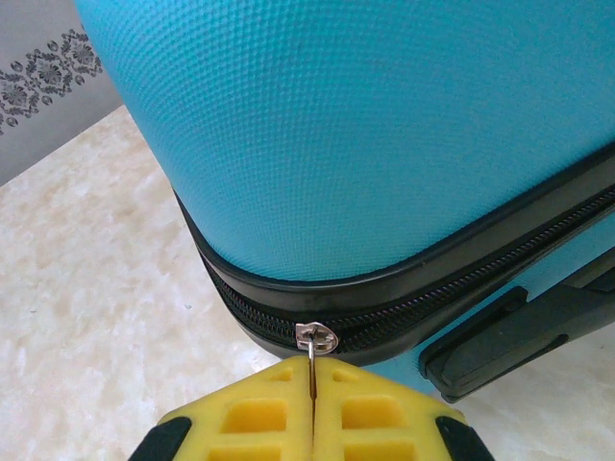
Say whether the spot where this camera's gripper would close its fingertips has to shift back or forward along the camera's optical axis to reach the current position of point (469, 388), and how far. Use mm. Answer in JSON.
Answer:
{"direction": "forward", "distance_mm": 24}

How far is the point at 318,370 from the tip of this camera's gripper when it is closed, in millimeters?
13

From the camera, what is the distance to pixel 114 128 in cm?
54.1

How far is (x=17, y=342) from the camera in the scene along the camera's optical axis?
31.0 cm

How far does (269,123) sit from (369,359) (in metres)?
0.070

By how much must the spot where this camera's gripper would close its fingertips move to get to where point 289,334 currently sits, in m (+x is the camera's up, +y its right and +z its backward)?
(0.010, -0.005, -0.003)

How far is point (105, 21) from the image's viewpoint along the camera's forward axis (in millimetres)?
55

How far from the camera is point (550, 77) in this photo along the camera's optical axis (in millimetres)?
72

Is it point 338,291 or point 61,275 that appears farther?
point 61,275

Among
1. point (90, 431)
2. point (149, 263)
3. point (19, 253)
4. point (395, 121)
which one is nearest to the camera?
point (395, 121)

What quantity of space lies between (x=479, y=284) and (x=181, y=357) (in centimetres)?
21.3

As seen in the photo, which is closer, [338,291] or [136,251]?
[338,291]

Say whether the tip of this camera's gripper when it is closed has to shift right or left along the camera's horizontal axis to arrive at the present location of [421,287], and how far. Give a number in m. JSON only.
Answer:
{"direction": "right", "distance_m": 0.028}

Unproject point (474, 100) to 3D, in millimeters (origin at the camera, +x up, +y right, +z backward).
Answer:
(24, 30, -68)

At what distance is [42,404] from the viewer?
26.1 cm

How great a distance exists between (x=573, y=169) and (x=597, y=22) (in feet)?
0.111

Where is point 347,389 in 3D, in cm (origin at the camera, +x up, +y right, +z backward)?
(-3.0, 0.8, -7.3)

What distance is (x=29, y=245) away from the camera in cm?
40.4

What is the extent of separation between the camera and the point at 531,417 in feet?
0.571

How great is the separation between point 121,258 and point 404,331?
0.312m

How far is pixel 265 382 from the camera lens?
0.077 metres

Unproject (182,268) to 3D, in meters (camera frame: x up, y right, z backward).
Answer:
(-0.028, -0.103, -0.309)

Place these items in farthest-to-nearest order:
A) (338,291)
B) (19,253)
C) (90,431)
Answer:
(19,253) > (90,431) > (338,291)

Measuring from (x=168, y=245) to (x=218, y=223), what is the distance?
274mm

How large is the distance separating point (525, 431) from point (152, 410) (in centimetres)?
20.7

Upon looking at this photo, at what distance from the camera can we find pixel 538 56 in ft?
0.222
